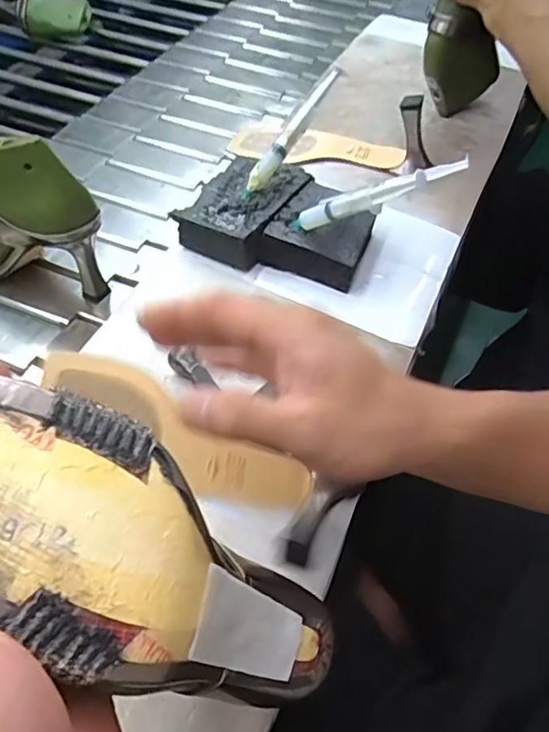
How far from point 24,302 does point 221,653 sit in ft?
1.587

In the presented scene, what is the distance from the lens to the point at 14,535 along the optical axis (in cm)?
16.9

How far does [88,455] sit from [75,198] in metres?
0.390

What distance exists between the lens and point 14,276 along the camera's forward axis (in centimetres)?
61.8

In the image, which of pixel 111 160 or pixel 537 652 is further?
pixel 111 160

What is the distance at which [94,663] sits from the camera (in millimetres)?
163

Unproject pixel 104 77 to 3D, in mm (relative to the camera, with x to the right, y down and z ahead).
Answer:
(-252, -427, 922)

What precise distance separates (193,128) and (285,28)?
363mm

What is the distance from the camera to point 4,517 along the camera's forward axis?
0.556 ft

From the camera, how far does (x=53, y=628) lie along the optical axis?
0.162 metres

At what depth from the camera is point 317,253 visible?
511 millimetres

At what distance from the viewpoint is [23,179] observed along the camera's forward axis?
50.5 cm

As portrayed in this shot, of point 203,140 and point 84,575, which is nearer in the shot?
point 84,575

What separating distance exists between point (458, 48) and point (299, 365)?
59.2 centimetres

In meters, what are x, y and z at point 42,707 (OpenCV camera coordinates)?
(-0.058, 0.085, 0.137)

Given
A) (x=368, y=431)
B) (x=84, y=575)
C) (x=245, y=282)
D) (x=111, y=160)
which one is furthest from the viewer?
(x=111, y=160)

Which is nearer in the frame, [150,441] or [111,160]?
[150,441]

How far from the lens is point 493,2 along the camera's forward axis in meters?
0.609

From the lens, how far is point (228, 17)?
1.090m

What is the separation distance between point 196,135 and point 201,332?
0.597 meters

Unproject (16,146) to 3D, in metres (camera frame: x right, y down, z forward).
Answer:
(-0.207, -0.174, 0.493)

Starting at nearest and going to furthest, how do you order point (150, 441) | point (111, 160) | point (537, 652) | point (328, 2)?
point (150, 441)
point (537, 652)
point (111, 160)
point (328, 2)

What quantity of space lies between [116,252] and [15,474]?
1.675ft
